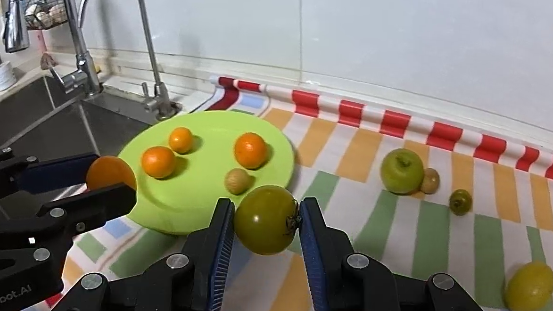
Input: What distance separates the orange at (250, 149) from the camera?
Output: 32.2 cm or so.
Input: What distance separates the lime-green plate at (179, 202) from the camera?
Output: 29.5 cm or so.
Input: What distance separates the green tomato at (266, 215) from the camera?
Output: 10.8 cm or so.
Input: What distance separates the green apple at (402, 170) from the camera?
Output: 27.4 cm or so.
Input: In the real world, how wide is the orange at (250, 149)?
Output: 3.7 cm or so.
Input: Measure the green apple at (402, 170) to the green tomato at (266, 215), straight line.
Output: 21.7 cm
